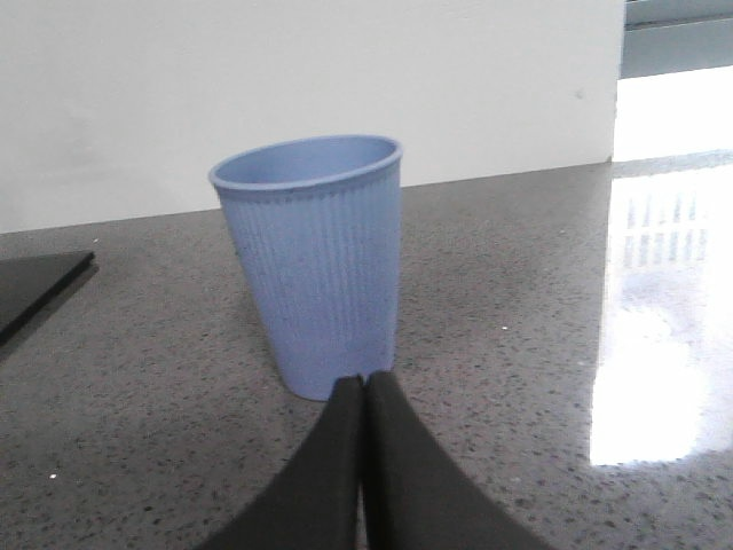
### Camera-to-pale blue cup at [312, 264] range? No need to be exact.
22 centimetres

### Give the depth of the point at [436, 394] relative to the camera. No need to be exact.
26 centimetres

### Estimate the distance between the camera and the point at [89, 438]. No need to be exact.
26 centimetres

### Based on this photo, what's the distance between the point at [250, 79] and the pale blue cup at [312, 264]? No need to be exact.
34 centimetres

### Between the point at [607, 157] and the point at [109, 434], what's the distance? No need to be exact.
49 centimetres

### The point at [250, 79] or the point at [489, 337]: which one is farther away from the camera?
the point at [250, 79]

